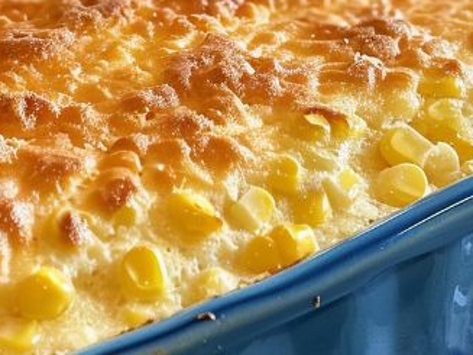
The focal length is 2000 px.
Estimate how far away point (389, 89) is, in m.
0.34
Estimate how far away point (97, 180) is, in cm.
31.6
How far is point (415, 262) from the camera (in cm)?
30.6
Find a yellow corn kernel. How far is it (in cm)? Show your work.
Position in the image: (278, 249)
Edges: (240, 261), (314, 236)
Span in pixels = sqrt((314 - 240)**2 + (261 - 236)**2) = 78 px
True span ~ 1.2 cm
Depth = focal length * true span / span in pixels = 2000 * 1.2 / 78 = 30.8 cm
